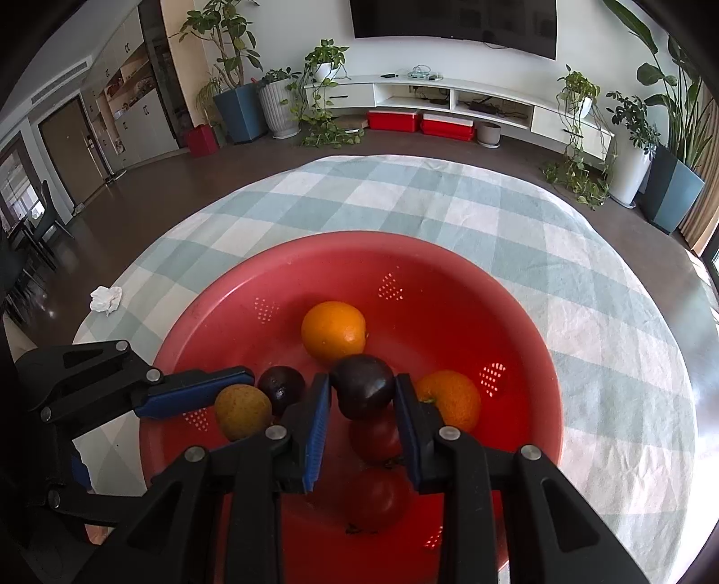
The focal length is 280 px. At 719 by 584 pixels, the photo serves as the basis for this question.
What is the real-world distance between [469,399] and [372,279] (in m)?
0.09

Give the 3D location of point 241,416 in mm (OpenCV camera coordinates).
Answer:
(-48, 42, 99)

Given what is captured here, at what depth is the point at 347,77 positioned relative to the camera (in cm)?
144.6

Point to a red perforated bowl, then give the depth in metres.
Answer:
(450, 279), 0.140 metres

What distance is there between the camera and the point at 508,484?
62mm

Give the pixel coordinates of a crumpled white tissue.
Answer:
[107, 299]

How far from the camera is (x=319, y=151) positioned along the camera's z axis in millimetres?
1566

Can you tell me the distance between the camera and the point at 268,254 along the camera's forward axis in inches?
6.18

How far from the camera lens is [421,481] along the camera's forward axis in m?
0.07

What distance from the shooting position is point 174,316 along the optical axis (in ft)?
0.68

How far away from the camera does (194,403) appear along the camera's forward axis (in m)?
0.10

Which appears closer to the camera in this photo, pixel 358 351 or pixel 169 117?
pixel 358 351

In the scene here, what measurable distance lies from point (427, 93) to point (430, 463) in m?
2.15

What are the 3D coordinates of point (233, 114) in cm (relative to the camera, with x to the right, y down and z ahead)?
(-107.9, -168.2, 171.0)

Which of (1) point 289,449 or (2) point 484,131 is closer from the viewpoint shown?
(1) point 289,449

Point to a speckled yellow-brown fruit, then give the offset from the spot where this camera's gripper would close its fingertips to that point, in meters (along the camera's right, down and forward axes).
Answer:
(243,411), offset (-0.049, 0.004, -0.029)

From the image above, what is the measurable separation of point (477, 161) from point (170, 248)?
158.2cm

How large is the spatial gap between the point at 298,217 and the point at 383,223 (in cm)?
9.1

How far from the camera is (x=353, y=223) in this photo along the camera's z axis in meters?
0.26

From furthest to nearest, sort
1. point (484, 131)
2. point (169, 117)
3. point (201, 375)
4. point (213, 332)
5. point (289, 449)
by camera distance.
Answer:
1. point (169, 117)
2. point (484, 131)
3. point (213, 332)
4. point (201, 375)
5. point (289, 449)

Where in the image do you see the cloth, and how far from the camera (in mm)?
(405,198), 276 mm

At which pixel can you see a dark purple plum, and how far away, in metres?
[364, 391], 0.110 metres

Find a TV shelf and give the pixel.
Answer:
(450,97)
